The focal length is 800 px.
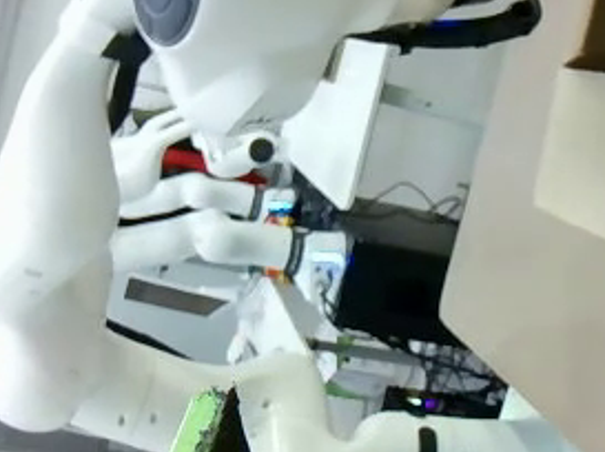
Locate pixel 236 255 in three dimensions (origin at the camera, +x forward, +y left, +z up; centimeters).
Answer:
(203.4, 16.9, -7.5)

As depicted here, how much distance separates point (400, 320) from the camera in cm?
205.0

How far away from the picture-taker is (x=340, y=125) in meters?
2.067

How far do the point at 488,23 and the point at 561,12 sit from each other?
45.2cm

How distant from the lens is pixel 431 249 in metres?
2.047

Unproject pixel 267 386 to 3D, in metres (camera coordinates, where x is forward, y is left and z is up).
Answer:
(0.906, 0.043, -0.181)

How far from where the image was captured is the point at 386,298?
2030 millimetres

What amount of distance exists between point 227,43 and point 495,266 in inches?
23.89

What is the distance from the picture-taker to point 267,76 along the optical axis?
437 mm

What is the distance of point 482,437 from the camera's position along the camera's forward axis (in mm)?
947

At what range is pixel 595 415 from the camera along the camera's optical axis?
67.9cm

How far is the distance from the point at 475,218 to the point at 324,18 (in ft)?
2.067

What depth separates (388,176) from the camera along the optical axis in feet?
11.062

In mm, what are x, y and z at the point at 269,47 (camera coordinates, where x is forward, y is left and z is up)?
(424, 19, 94)

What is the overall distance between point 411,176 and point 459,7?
2864 mm

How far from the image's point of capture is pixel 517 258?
35.05 inches
